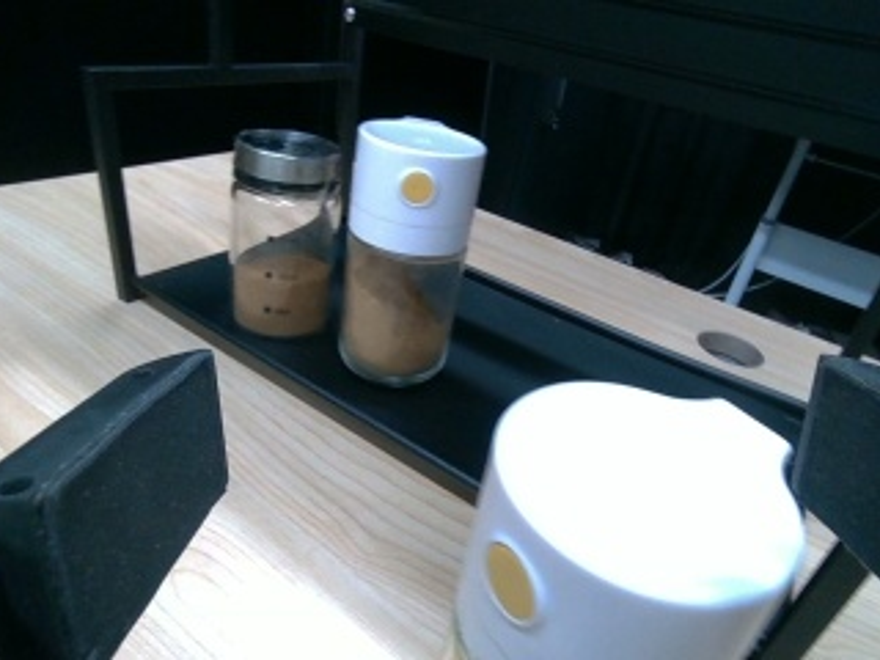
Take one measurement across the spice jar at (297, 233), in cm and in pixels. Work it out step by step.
Physical size ≈ 5.0 cm
Opposite edges: (232, 233), (334, 233)
Size in pixels = 334 - 232 = 102 px
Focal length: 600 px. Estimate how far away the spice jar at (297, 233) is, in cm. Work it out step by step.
Depth = focal length × physical size / size in pixels = 600 × 5.0 / 102 = 29.4 cm
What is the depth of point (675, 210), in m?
2.166
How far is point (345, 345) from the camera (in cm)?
29.6
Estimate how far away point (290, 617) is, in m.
0.201
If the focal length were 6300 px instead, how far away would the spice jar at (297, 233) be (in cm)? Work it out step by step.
Depth = focal length × physical size / size in pixels = 6300 × 5.0 / 102 = 308.8 cm
